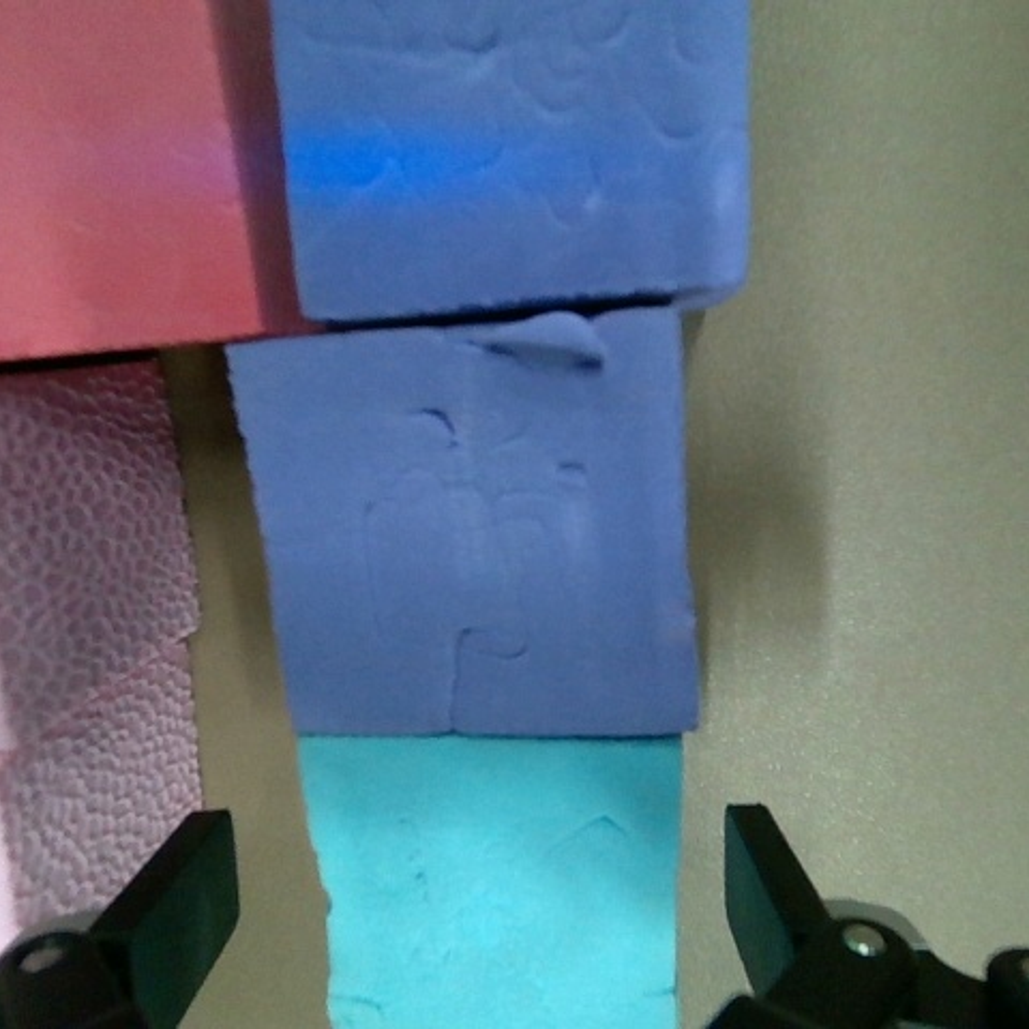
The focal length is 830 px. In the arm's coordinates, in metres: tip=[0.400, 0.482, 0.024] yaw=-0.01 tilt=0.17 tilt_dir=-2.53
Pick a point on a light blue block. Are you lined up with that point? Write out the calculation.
Light blue block: at (500, 882)
Where the gripper would land: (482, 819)
Error right in the picture ~ 0.010 m
Error up in the picture ~ 0.012 m (as if seen from straight overhead; perspective puts the point's pixel below the landing spot)
Picture right, in the arm's axes = (cos(yaw), sin(yaw)) = (cos(-0.01), sin(-0.01)) = (1.000, -0.010)
Picture up, in the arm's axes = (-sin(yaw), cos(yaw)) = (0.010, 1.000)
Move = error right * picture right + error up * picture up = 0.010 * (1.000, -0.010) + 0.012 * (0.010, 1.000) = (0.010, 0.012) m
Goal = tip + move = (0.400, 0.482) + (0.010, 0.012) = (0.410, 0.494) m
Distance to move = sqrt(0.010**2 + 0.012**2) = 0.016 m
Lined up (within 0.02 m)? 0.016 < 0.02, so yes
